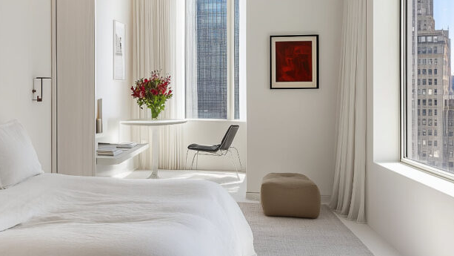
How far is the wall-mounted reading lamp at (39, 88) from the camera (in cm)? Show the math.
Opposite edges: (41, 76), (41, 102)
True size ~ 23.1 cm
Apparent size = 102 - 76 = 26 px
Focal length ~ 470 px
Depth = focal length * true size / apparent size = 470 * 23.1 / 26 = 417.6 cm
